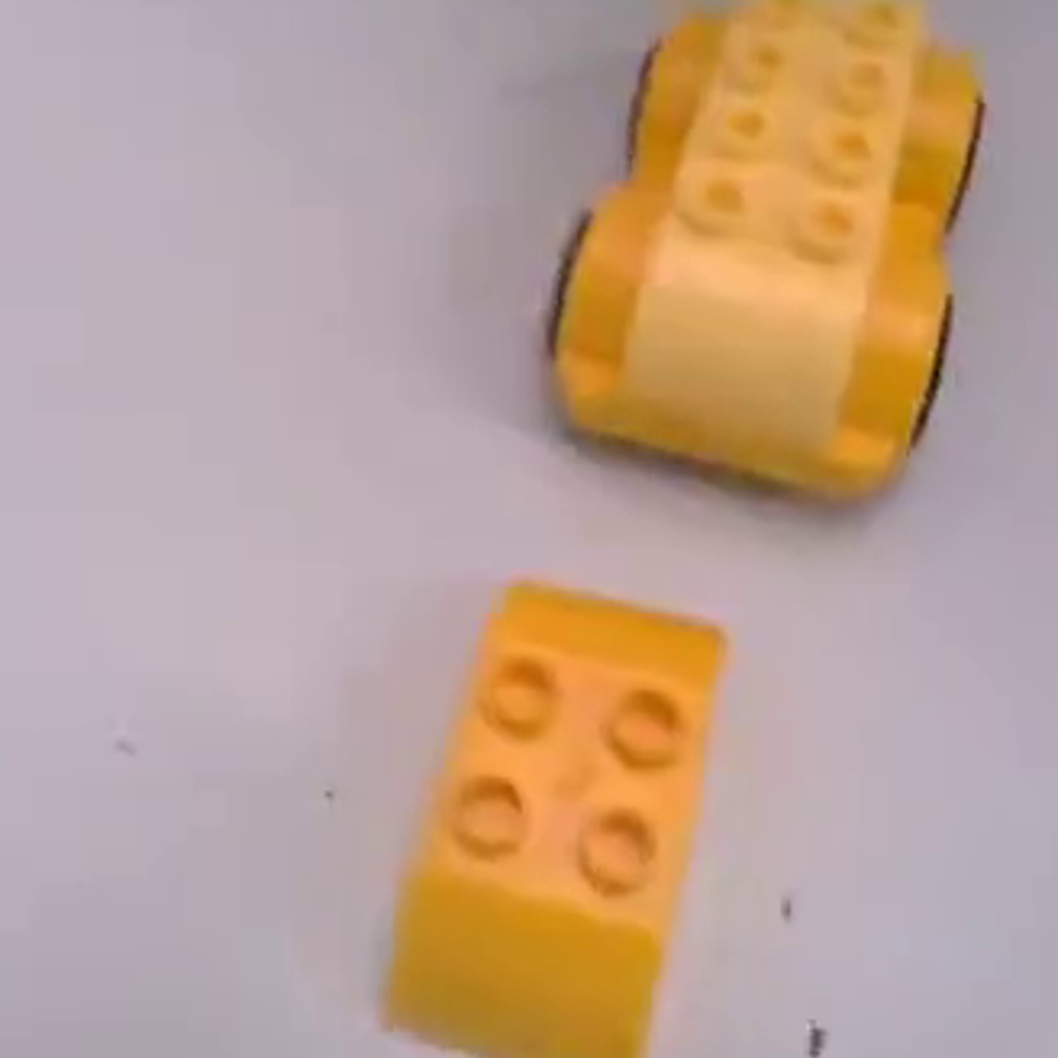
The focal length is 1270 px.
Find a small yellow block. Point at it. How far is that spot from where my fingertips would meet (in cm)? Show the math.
Where the fingertips would meet: pixel (479, 830), depth ≈ 9.5 cm
Small yellow block: pixel (559, 830), depth ≈ 15.2 cm
Ahead = object depth - fingertip depth = 15.2 - 9.5 = 5.7 cm
Right of the fingertips ≈ 1.0 cm
Down from the fingertips ≈ 2.1 cm
Total distance = √(ahead² + right² + down²) = √(5.7² + 1.0² + 2.1²) = 6.2 cm
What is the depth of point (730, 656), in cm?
18.7
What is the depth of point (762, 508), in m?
0.20
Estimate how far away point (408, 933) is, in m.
0.15
